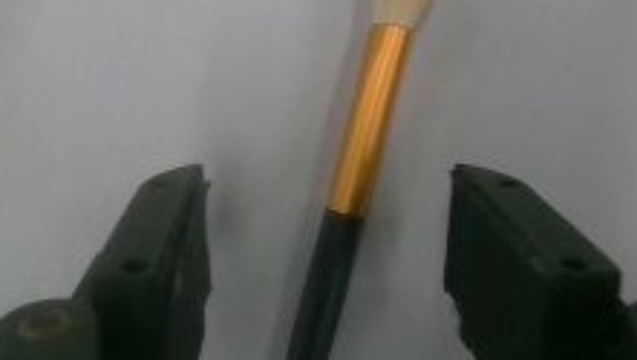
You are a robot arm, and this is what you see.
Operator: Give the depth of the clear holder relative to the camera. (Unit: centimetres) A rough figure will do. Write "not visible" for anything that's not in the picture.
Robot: not visible
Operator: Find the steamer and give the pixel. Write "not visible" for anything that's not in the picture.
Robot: not visible
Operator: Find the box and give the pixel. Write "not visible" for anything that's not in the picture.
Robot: not visible
Operator: Range to the spot at pixel <477, 87>, in centimetres? A rough figure will do.
Robot: 13 cm
Operator: Locate a makeup brush with one point. Write "not visible" for anything that's not in the picture.
Robot: <347, 205>
